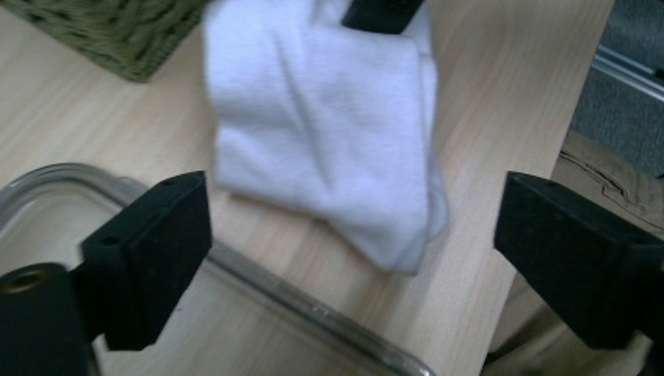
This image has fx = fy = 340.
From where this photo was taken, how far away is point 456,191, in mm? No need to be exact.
157 millimetres

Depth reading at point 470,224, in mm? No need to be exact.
153 millimetres

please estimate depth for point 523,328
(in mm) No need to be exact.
176 millimetres

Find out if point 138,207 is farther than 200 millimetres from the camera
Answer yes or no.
No

